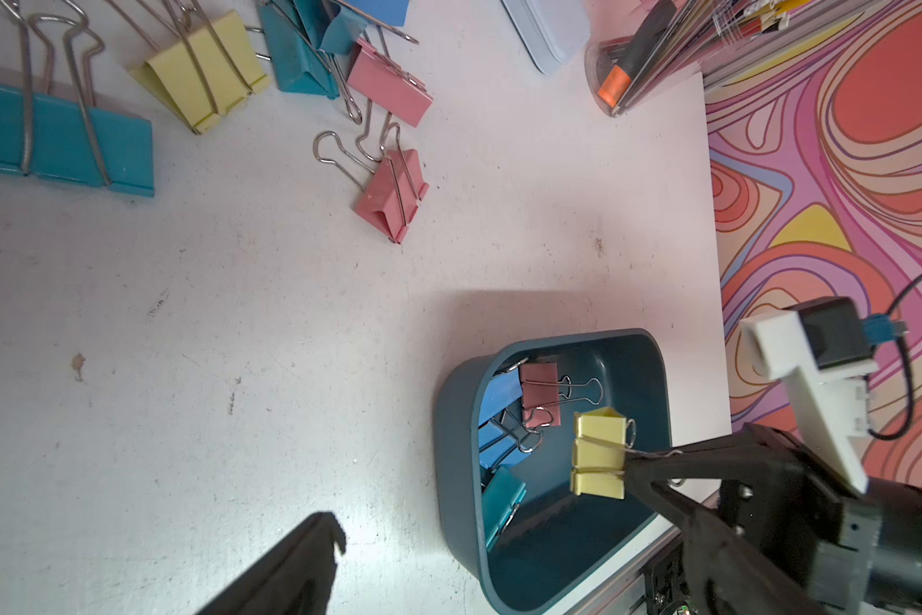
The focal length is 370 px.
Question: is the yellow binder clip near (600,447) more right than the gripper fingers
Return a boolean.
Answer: true

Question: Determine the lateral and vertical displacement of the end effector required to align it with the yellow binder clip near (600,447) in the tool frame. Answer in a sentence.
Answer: Aligning the claw with the yellow binder clip near (600,447) in the gripper's own frame takes 6.3 cm right and 9.5 cm down.

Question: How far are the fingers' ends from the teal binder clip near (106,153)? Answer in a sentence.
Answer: The distance separating the teal binder clip near (106,153) from the fingertips is 21.7 cm.

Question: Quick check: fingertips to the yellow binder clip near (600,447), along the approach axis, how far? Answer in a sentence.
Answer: The along-axis distance from the fingertips to the yellow binder clip near (600,447) works out to 12.7 cm.

